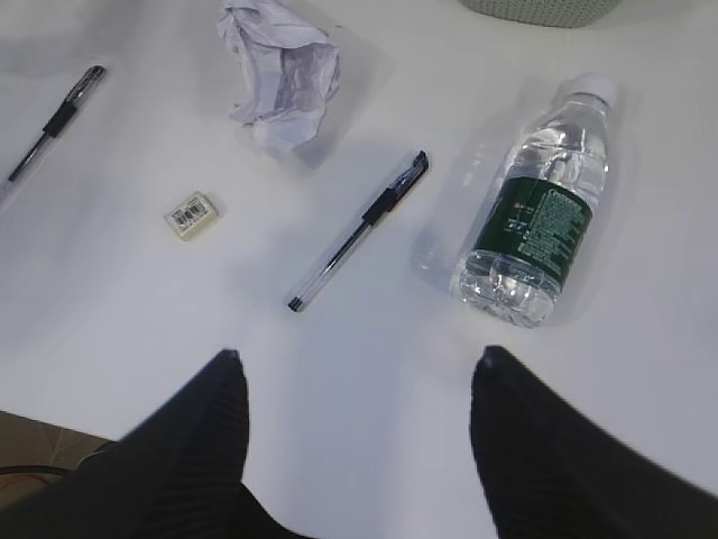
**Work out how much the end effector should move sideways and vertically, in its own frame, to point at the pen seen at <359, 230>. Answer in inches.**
0.3 in to the right, 3.1 in down

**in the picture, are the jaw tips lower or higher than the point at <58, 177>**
lower

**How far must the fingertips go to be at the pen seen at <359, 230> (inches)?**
11.0 in

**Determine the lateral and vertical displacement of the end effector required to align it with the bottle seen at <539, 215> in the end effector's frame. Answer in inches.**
4.5 in to the right, 1.9 in down

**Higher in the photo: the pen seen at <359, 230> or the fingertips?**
the pen seen at <359, 230>

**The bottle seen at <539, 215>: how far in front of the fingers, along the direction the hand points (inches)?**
8.3 in

